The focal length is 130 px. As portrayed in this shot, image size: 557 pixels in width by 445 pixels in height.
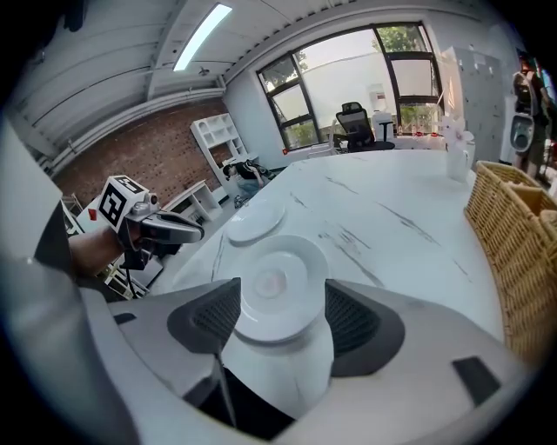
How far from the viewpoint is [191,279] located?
235 millimetres

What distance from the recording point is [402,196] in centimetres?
21.0

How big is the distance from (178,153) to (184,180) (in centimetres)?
60.1

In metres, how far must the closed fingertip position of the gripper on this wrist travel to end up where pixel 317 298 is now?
0.066

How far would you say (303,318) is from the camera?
0.118 metres

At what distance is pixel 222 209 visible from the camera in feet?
9.393

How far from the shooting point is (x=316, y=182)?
384 millimetres

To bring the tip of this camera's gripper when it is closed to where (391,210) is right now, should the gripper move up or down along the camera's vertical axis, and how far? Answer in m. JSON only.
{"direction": "up", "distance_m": 0.065}

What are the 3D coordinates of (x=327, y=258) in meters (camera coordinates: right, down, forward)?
(0.066, 0.059, 0.177)

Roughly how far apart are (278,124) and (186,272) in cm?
367.4

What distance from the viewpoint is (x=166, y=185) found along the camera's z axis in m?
2.107

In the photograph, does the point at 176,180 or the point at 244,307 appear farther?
the point at 176,180

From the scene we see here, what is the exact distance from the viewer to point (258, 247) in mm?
228

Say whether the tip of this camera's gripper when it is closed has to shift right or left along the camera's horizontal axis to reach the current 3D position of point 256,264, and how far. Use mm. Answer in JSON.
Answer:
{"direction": "left", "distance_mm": 35}

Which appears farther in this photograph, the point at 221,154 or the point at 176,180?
the point at 221,154

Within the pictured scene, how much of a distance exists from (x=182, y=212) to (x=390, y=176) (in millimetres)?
3139

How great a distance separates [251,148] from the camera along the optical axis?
134.12 inches

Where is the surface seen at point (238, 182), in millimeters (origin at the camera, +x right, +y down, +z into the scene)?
(-857, -713, 2516)

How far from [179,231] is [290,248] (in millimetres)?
185

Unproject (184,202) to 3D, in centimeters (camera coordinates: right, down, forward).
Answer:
(-205.8, -31.0, 241.9)

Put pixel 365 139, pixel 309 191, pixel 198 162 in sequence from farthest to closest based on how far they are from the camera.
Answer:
pixel 198 162
pixel 365 139
pixel 309 191

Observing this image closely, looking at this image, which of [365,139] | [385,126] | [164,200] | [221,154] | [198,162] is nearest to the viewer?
[385,126]

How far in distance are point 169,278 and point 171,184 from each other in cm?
181.3

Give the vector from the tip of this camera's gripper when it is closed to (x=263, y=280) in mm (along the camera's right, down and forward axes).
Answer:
(-20, 40, 74)

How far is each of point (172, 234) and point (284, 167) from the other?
3.575 meters

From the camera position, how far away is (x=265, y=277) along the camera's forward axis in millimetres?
184
